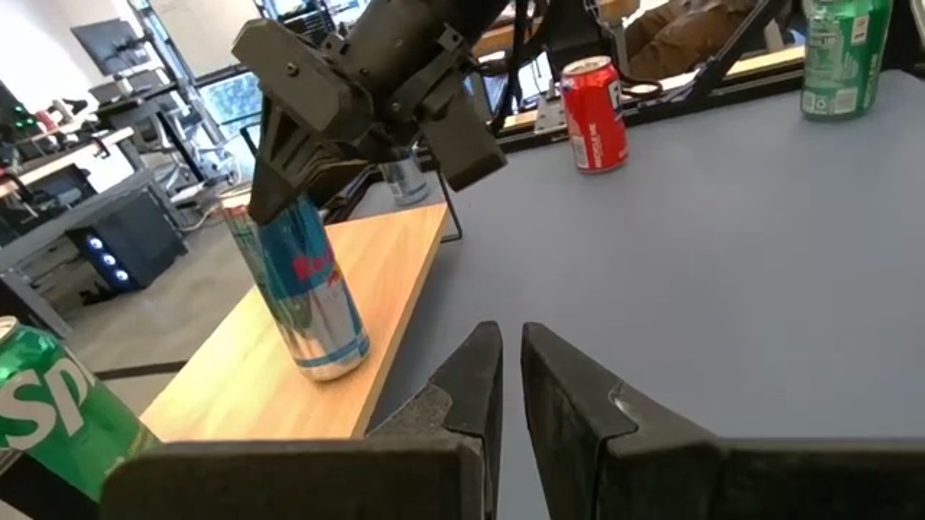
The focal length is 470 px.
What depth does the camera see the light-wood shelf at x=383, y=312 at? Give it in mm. Around 379 mm.
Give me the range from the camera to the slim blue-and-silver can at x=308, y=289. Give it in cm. The slim blue-and-silver can at x=308, y=289 sits about 29.6 cm away.
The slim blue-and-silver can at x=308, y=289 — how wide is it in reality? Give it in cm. The slim blue-and-silver can at x=308, y=289: about 5.1 cm.
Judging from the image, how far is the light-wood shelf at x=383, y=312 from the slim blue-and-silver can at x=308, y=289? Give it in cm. Approximately 9.2 cm.
